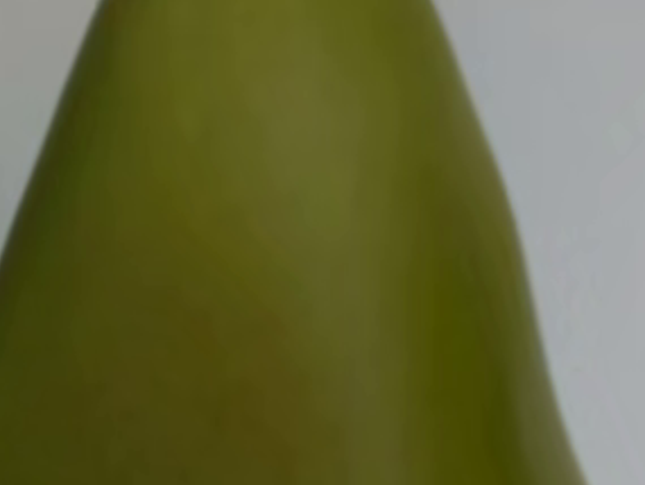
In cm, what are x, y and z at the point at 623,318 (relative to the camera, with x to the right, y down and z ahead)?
(5.9, 1.5, 28.1)

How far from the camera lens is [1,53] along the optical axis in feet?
0.876

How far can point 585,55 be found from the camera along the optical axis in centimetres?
29.0

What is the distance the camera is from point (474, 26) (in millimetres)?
286

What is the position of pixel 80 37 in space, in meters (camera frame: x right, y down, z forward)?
(-0.048, -0.040, 0.271)

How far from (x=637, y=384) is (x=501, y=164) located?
5.1cm

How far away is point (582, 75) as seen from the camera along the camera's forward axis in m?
0.289

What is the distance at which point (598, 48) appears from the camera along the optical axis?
0.953 ft

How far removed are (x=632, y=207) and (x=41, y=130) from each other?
0.119m

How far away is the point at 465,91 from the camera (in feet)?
0.933

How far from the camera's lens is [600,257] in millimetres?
283

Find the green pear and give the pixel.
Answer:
(225, 472)

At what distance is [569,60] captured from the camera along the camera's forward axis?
289mm
